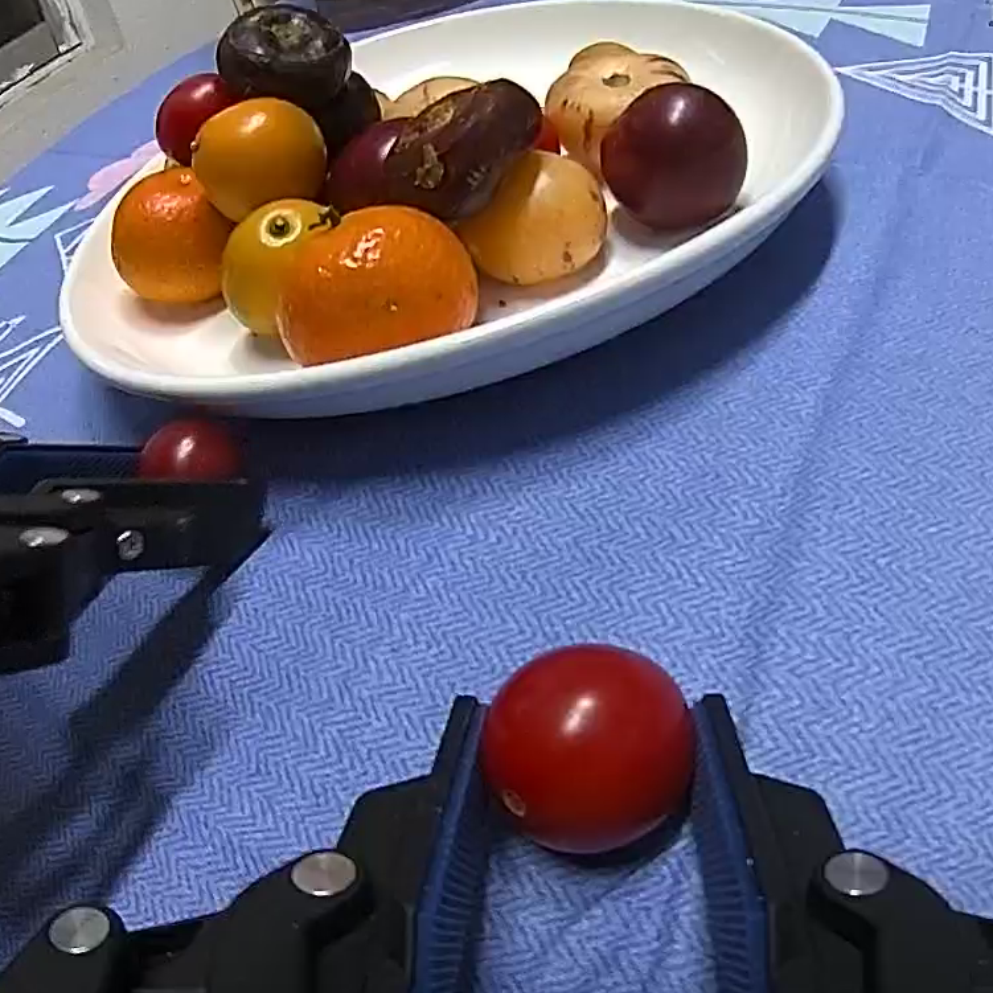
Q1. Suppose you list the objects from nearest to farthest relative to the camera. Is the dark fruit at <675, 148> listed earlier than the red fruit at <586, 739>?
A1. no

Q2. Would the dark fruit at <675, 148> be on the left or right hand side of a person facing the camera head-on?
A2. left

Q3. Suppose the red fruit at <586, 739> and the dark fruit at <675, 148> traded spots. Would the red fruit at <586, 739> then be farther from the camera than the dark fruit at <675, 148>?
A3. yes

